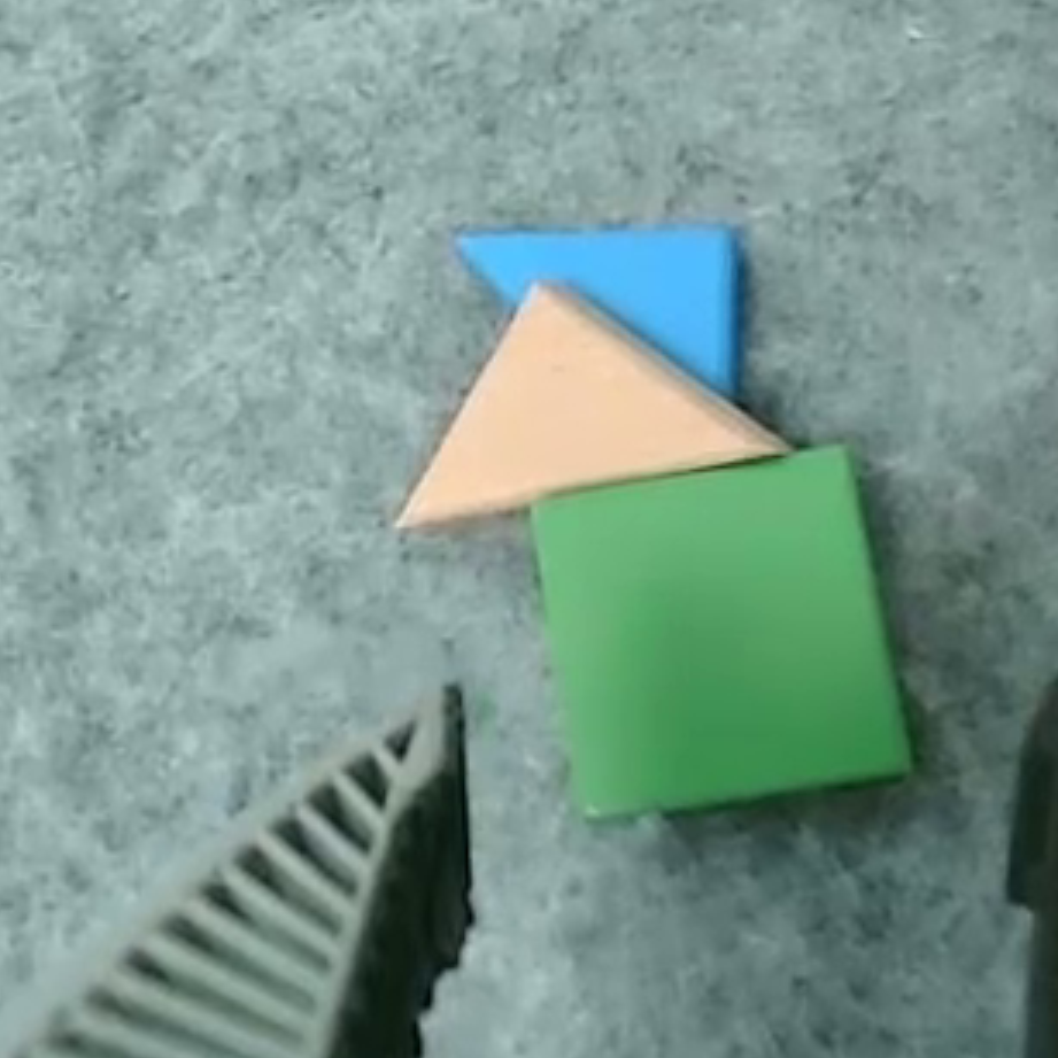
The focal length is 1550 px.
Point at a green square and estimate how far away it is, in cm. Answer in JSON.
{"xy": [715, 618], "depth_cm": 14.9}
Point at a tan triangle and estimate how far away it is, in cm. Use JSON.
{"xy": [577, 404], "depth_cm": 15.6}
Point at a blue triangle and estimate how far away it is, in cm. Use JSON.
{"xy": [659, 280], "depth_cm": 16.6}
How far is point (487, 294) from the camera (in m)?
0.18
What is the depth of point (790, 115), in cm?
17.6
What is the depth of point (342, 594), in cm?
17.0
